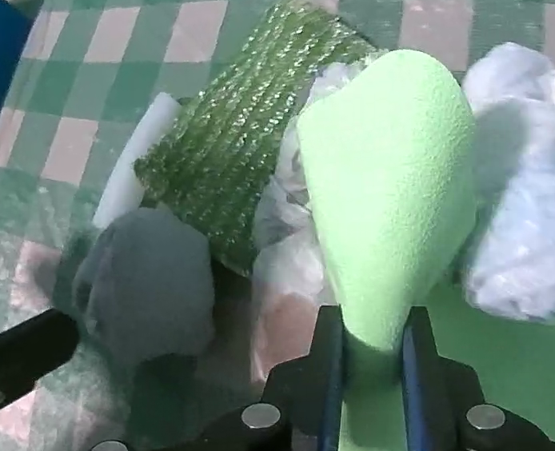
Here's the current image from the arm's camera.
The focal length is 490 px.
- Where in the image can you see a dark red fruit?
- This photo doesn't show any dark red fruit.
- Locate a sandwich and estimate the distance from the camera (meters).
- There isn't a sandwich in this view.
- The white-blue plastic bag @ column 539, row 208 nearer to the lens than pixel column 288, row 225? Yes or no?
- Yes.
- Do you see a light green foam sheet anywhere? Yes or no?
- Yes.
